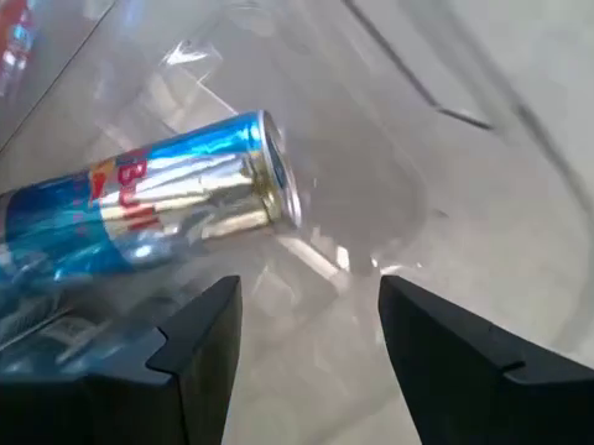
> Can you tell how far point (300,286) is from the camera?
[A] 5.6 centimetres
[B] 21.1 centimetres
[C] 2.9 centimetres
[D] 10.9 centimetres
B
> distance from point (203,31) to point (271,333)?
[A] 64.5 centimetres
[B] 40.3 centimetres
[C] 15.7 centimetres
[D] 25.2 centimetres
C
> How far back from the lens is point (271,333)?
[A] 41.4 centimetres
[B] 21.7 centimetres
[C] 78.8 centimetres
B
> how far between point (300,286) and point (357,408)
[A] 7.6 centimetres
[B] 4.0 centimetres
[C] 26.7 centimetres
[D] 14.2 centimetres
A
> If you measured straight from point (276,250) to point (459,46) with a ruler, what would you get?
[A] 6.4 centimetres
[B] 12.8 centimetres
B
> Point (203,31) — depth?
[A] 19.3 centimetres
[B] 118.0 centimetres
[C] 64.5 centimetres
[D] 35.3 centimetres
A
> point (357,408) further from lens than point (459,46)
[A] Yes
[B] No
A
